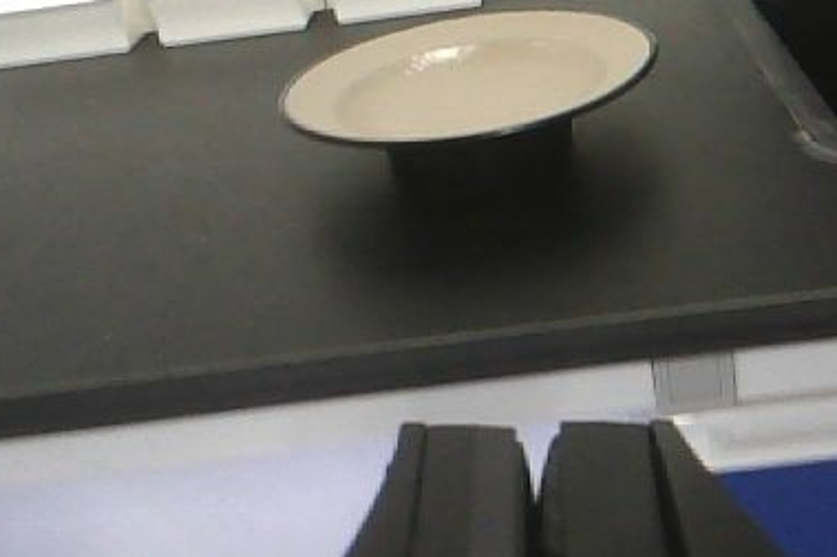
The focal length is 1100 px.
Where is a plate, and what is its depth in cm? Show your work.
Position in the image: (495, 71)
Edge pixels: (281, 105), (655, 51)
Size in pixels = √((655 - 281)² + (105 - 51)²) = 378 px
Physical size ≈ 21.7 cm
Distance = focal length · physical size / size in pixels = 1100 · 21.7 / 378 = 63.1 cm
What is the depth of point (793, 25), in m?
0.966
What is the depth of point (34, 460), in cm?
50.6
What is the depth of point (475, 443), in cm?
11.5
